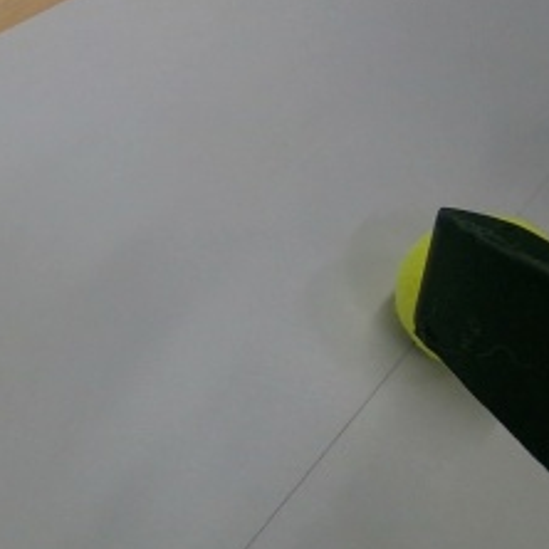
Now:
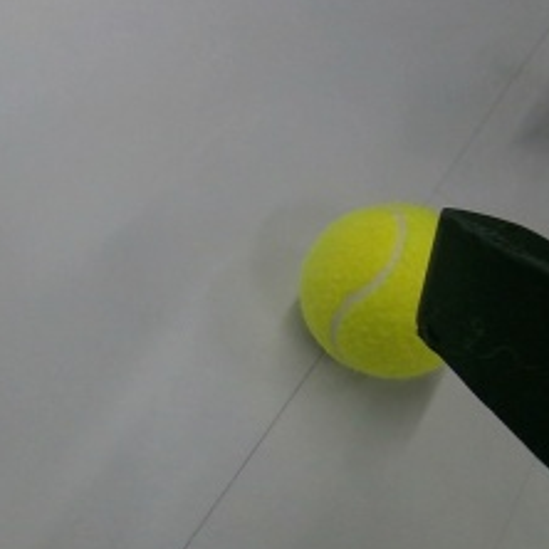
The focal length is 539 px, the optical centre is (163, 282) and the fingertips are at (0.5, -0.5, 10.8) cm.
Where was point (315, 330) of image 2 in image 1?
[406, 323]
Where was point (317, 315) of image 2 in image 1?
[406, 310]
